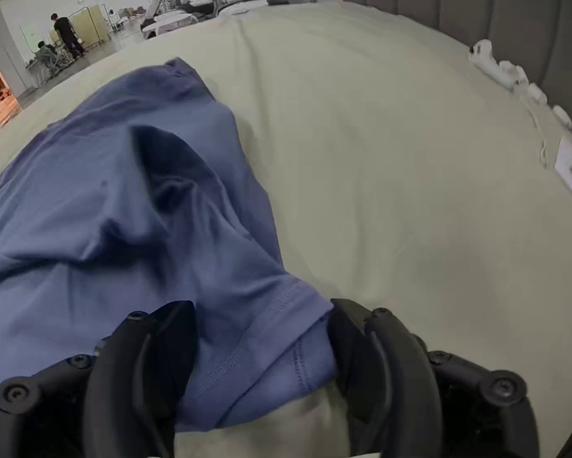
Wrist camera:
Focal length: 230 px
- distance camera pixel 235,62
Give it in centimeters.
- about 20.3 cm
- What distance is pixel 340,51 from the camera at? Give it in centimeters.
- about 21.2 cm
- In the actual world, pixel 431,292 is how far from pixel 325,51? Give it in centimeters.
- about 25.5 cm
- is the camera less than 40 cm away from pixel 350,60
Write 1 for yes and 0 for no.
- 1
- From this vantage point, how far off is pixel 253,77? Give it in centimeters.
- about 18.2 cm
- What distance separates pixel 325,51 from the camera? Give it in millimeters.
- about 212 mm
